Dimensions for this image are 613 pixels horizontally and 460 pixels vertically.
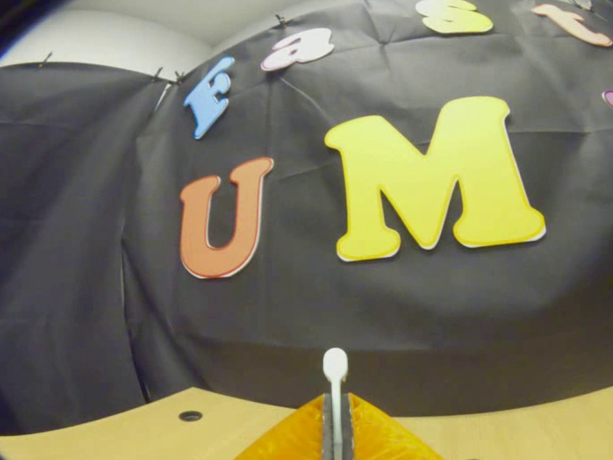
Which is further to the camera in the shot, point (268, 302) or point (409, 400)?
point (268, 302)

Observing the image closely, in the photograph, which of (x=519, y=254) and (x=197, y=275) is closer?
(x=519, y=254)

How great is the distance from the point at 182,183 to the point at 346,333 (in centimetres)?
69.8

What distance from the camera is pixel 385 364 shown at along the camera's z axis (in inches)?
16.76

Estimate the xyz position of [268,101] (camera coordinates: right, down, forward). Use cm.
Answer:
(-11.4, -40.3, 71.4)

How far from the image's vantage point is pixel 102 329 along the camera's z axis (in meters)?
0.724

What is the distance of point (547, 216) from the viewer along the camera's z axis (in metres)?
0.331

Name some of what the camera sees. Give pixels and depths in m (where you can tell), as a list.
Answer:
- toothbrush [335,370]: 0.136 m
- desktop [570,459]

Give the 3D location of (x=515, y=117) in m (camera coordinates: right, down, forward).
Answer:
(0.359, -0.252, 0.380)

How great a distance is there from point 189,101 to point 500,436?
139.6 centimetres

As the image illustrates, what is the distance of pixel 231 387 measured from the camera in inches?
23.12

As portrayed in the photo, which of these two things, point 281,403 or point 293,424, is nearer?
point 293,424

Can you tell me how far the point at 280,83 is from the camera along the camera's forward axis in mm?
706

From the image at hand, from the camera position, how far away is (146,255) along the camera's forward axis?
822 millimetres

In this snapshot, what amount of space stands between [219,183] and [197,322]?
40.9cm

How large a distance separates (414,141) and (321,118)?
0.228 m

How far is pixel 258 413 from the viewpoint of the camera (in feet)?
1.643

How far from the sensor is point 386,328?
436 mm
